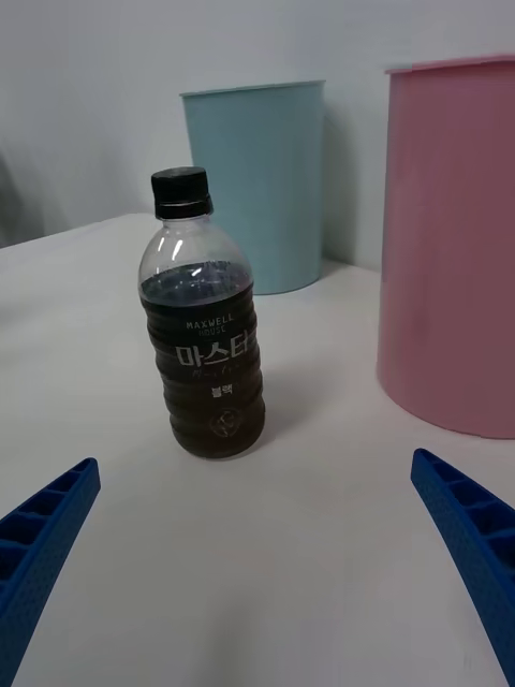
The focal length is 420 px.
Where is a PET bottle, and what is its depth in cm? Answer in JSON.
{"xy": [203, 344], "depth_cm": 24.0}
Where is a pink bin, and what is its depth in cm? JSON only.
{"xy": [451, 237], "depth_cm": 23.2}
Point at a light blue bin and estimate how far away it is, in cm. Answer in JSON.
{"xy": [264, 176], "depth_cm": 44.2}
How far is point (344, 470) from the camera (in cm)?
27.3
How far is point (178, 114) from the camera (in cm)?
72.5
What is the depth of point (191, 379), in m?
0.254
